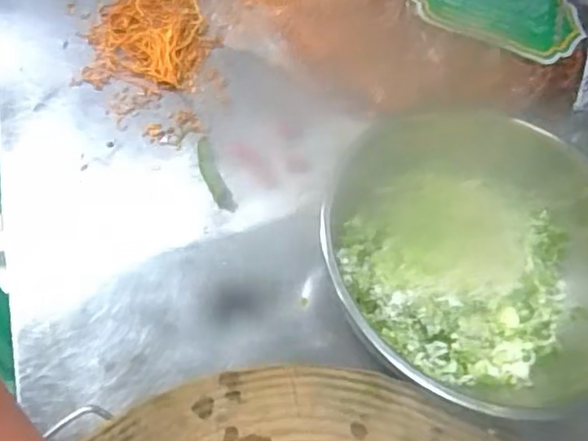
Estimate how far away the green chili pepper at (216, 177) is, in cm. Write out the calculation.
Edges: (198, 139), (230, 212)
True size ≈ 7.5 cm
Size in pixels = √((230 - 198)² + (212 - 139)²) = 80 px
Focal length ≈ 630 px
Depth = focal length · true size / size in pixels = 630 · 7.5 / 80 = 59.1 cm
